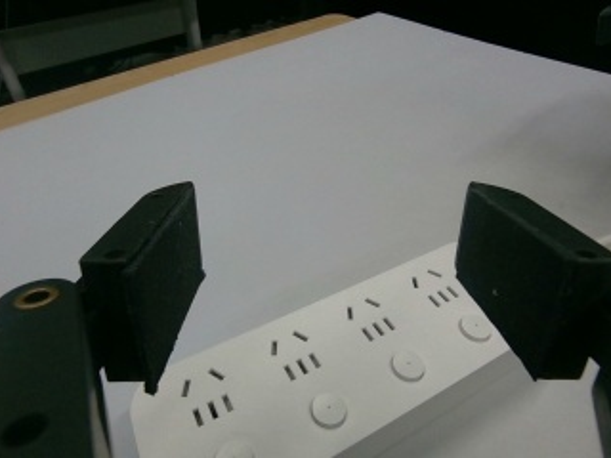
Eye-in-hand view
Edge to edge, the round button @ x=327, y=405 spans 1.4 cm.
